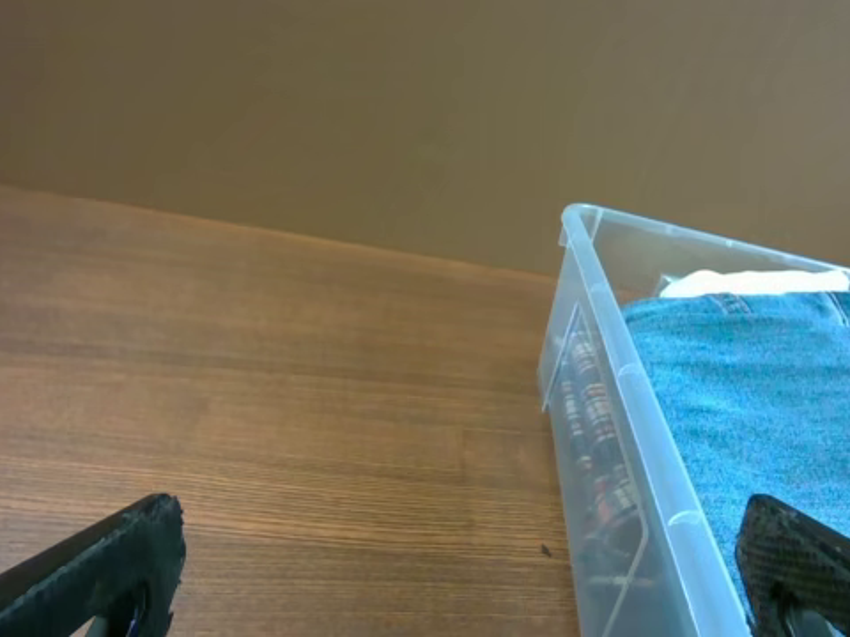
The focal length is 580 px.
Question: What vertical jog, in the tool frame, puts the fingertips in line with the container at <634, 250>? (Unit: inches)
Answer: 3.1 in down

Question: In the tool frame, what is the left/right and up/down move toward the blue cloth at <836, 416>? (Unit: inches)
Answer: 6.1 in to the right, 2.7 in down

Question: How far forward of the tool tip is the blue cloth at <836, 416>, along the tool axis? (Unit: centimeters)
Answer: 12.4 cm

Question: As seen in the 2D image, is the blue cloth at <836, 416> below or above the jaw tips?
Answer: above

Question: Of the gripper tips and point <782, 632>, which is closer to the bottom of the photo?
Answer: point <782, 632>

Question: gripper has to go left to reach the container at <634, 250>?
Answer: no

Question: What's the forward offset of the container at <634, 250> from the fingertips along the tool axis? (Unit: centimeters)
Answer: 36.0 cm

